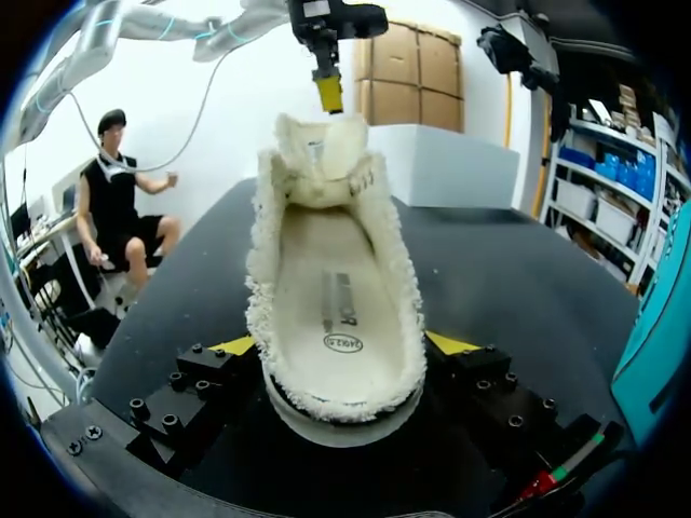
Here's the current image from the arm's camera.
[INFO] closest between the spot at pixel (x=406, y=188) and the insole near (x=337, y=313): the insole near (x=337, y=313)
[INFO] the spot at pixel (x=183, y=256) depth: 8.6 inches
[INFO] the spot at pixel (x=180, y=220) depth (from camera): 55.6 inches
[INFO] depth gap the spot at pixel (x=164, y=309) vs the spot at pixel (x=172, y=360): 1.5 inches
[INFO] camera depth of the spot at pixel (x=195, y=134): 45.0 inches
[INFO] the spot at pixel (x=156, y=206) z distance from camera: 51.2 inches
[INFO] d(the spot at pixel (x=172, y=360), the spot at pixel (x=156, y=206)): 73.9 inches
